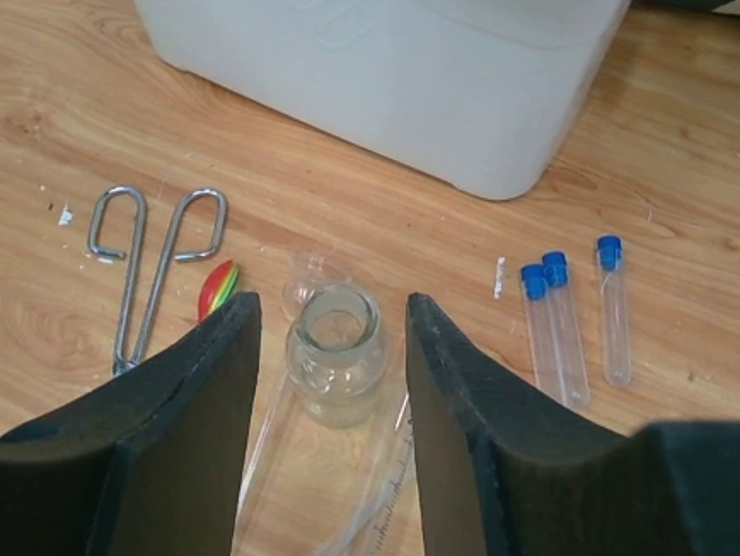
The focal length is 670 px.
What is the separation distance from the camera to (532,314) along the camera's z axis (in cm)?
35.4

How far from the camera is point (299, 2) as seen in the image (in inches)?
12.40

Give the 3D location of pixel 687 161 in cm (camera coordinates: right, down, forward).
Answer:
(19.7, -7.3, 40.7)

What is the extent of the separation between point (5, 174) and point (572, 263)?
343mm

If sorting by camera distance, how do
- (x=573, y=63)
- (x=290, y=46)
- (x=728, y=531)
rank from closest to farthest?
(x=728, y=531) < (x=573, y=63) < (x=290, y=46)

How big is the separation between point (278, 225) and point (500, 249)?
0.127m

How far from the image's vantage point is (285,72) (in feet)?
1.223

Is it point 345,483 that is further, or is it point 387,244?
point 387,244

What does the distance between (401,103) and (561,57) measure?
9.5cm

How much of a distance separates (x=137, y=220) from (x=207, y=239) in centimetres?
4.4

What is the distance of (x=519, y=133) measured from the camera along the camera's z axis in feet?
1.087

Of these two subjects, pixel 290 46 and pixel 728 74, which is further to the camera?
pixel 728 74

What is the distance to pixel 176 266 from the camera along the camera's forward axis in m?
0.369

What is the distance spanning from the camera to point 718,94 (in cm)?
43.2

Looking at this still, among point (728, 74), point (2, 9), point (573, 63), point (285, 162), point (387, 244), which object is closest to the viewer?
point (573, 63)

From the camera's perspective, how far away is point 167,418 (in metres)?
0.081

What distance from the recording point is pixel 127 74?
43.8 cm

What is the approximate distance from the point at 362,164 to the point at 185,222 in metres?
0.111

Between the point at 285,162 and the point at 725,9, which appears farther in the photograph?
the point at 725,9

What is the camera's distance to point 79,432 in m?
0.074

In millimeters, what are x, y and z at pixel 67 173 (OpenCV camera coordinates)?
(-186, -64, 399)

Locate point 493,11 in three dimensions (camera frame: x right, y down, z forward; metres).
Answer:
(0.050, -0.108, 0.261)

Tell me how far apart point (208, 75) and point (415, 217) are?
16.7cm
